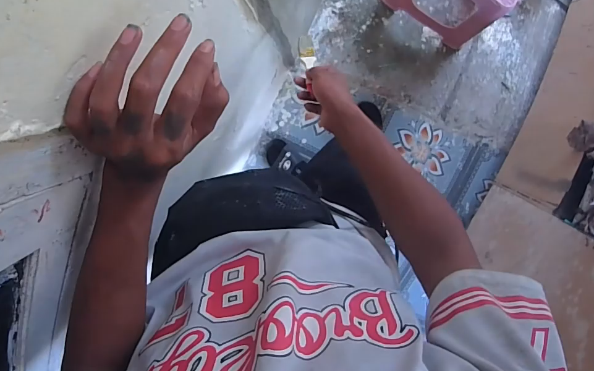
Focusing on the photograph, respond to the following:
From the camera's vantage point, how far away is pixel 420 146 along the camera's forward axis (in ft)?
4.409

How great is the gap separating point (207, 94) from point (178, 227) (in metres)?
0.208

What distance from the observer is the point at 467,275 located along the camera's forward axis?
0.354 m

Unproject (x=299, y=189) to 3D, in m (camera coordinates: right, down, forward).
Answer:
(0.003, 0.004, 0.452)

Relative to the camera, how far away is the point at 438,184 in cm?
136.9

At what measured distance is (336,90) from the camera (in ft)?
1.756

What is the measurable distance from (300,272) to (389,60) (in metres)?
1.128

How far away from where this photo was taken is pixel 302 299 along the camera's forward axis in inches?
12.32

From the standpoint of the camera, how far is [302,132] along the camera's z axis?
137.1 centimetres

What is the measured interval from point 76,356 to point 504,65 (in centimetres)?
153.5

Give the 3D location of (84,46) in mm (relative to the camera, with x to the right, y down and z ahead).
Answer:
(-132, -88, 201)

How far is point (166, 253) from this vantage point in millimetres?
414

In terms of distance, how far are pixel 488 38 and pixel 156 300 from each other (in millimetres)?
1429

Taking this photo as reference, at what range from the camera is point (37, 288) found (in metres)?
0.285

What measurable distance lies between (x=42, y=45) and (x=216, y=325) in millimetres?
245

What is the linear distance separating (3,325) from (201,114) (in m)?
0.278

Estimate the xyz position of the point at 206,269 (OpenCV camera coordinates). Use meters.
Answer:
(-0.094, 0.089, 0.388)

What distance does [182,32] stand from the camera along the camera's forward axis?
219 millimetres
